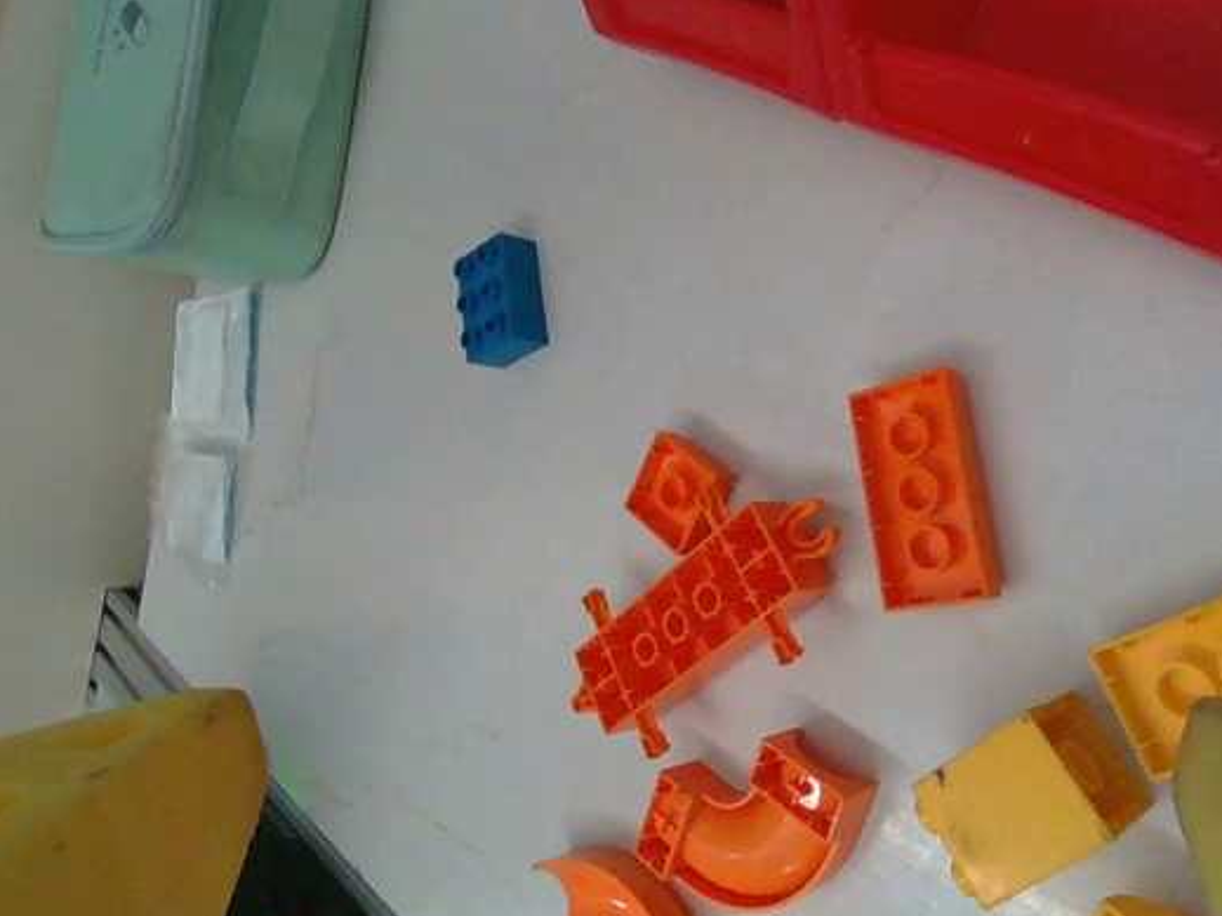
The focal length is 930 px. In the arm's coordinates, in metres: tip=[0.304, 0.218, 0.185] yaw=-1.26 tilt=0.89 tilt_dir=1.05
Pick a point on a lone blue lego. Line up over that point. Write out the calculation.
Lone blue lego: pixel (500, 295)
Spot straight below the gripper: (1153, 628)
Error right in the picture ~ -0.242 m
Error up in the picture ~ 0.118 m
Picture right, in the arm's axes = (cos(yaw), sin(yaw)) = (cos(-1.26), sin(-1.26)) = (0.306, -0.952)
Picture up, in the arm's axes = (-sin(yaw), cos(yaw)) = (0.952, 0.306)
Move = error right * picture right + error up * picture up = -0.242 * (0.306, -0.952) + 0.118 * (0.952, 0.306) = (0.038, 0.266) m
Goal = tip + move = (0.304, 0.218) + (0.038, 0.266) = (0.342, 0.484) m
Length of the move = sqrt(0.038**2 + 0.266**2) = 0.269 m
Already lined up (within 0.02 m)? 0.269 >= 0.02, so no
